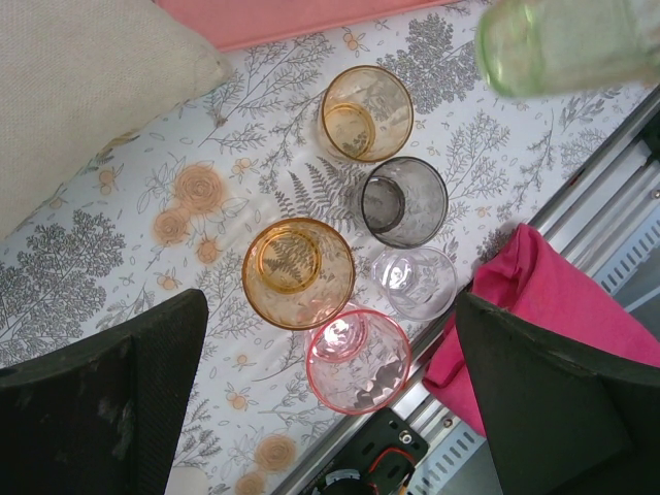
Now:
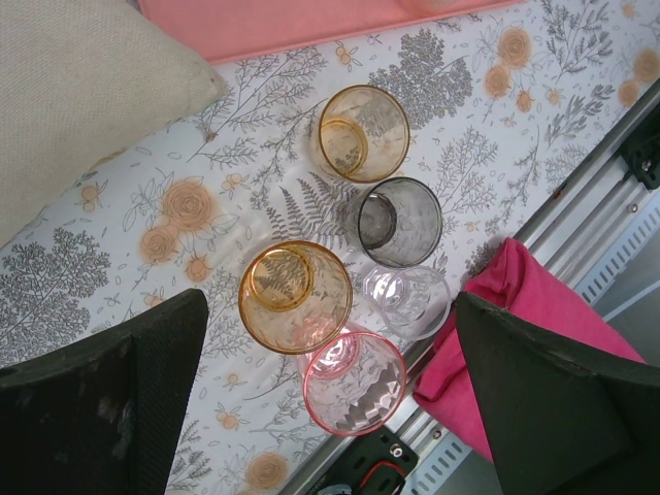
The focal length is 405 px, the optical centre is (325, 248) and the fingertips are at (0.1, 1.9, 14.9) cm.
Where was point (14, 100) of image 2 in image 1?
[30, 79]
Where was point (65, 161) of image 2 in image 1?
[78, 139]
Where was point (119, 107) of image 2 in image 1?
[128, 88]
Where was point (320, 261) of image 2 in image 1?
[327, 244]
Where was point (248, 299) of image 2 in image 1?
[257, 281]
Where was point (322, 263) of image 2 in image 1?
[329, 246]
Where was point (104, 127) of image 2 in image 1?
[115, 107]
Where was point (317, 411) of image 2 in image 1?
[325, 395]
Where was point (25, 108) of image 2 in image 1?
[40, 87]
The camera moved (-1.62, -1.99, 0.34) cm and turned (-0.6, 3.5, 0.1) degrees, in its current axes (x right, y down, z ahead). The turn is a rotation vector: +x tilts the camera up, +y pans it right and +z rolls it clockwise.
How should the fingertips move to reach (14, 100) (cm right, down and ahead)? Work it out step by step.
Match in image 1: (30, 79)
Lens distortion: small
Without the rotation = (30, 79) rotated by (0.6, -3.5, -0.1) degrees = (-12, 66)
Disparity in y = 66 − 100 = -34 px
Pixels from centre = 66 − 248 = -182 px
Depth = (focal length × move down − pixels from centre × move ahead) ÷ disparity = (405 × (-1.99) − (-182) × 0.34) ÷ (-34) = (-805.95 − (-61.88)) ÷ (-34) = -744.07 ÷ (-34) = 21.9 cm
Right of the camera ≈ -17.0 cm
Down from the camera ≈ -8.1 cm
Offset = (right, down, depth) − fingertips = (-17.0, -8.1, 21.9) − (0.1, 1.9, 14.9) = (-17.1, -10.0, 7.0) cm
Between the fingers? no
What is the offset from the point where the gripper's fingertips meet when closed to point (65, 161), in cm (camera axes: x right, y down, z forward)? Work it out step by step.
Match in image 1: (78, 139)
Lens distortion: small
Without the rotation = (78, 139) rotated by (0.6, -3.5, -0.1) degrees = (42, 130)
Disparity in y = 130 − 161 = -31 px
Pixels from centre = 130 − 248 = -118 px
Depth = (focal length × move down − pixels from centre × move ahead) ÷ disparity = (405 × (-1.99) − (-118) × 0.34) ÷ (-31) = (-805.95 − (-40.12)) ÷ (-31) = -765.83 ÷ (-31) = 24.7 cm
Right of the camera ≈ -16.1 cm
Down from the camera ≈ -5.4 cm
Offset = (right, down, depth) − fingertips = (-16.1, -5.4, 24.7) − (0.1, 1.9, 14.9) = (-16.2, -7.3, 9.8) cm
Between the fingers? no
